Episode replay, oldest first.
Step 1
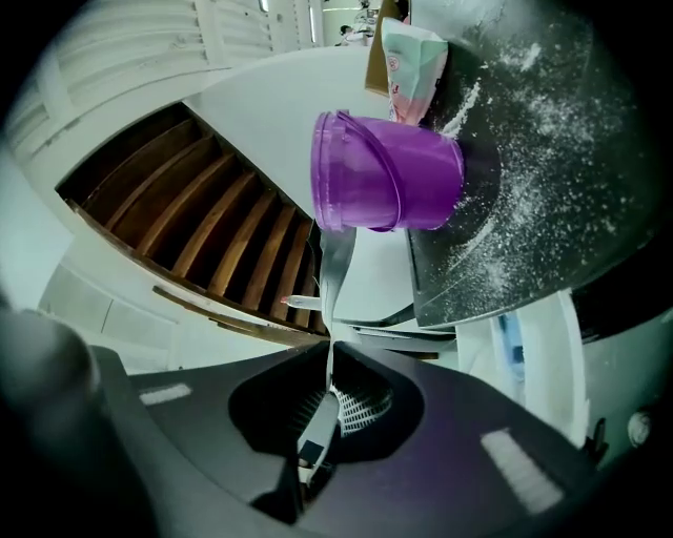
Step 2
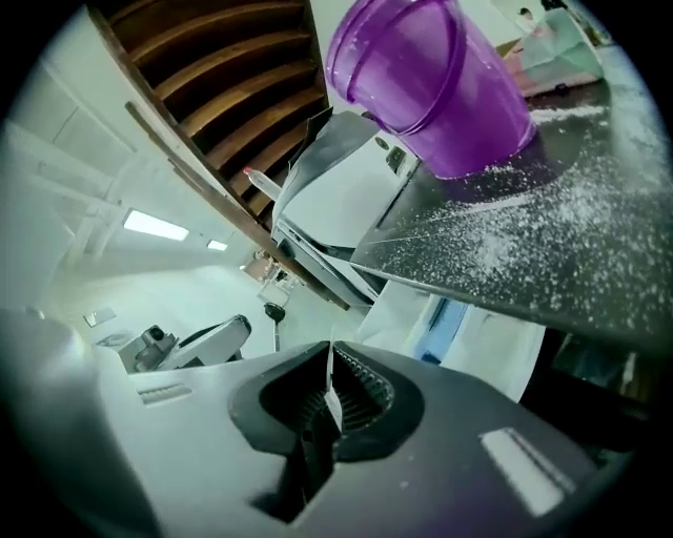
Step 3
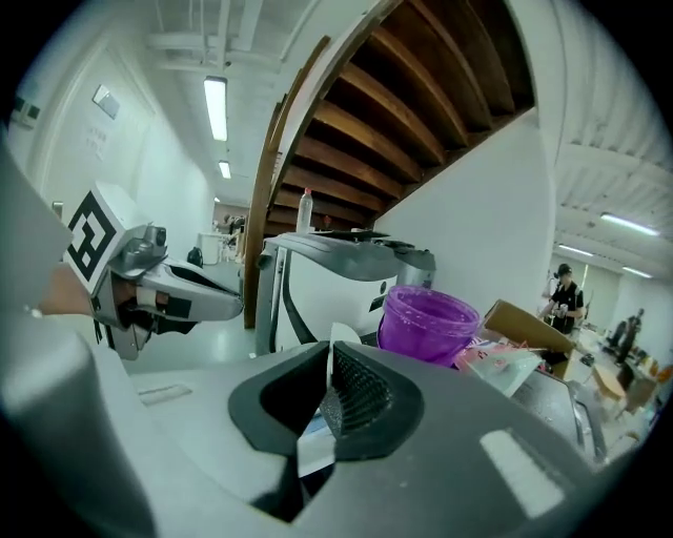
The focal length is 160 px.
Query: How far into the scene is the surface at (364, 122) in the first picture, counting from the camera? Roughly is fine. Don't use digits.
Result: thirteen centimetres
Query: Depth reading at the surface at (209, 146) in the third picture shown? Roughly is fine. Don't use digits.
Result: two hundred twenty-six centimetres
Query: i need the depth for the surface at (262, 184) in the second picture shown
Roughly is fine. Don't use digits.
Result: sixty-three centimetres
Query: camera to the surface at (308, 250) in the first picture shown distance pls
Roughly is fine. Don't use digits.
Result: one hundred eighty centimetres
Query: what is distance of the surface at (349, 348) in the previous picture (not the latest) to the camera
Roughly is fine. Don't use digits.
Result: nine centimetres
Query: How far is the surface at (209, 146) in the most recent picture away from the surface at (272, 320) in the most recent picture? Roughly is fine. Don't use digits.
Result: three hundred seventy-seven centimetres
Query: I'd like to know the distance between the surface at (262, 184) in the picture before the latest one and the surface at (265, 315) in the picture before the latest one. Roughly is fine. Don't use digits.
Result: three hundred forty-nine centimetres
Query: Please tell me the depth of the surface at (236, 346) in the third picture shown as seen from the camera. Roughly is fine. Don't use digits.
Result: one hundred twenty-five centimetres
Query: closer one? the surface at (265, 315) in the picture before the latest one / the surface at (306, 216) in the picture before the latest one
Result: the surface at (306, 216) in the picture before the latest one
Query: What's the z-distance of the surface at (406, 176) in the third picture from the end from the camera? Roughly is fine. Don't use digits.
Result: fourteen centimetres
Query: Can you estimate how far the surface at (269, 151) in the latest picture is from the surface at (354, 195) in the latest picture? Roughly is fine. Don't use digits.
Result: ninety centimetres
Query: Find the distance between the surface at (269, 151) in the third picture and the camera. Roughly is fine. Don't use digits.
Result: one hundred twenty centimetres
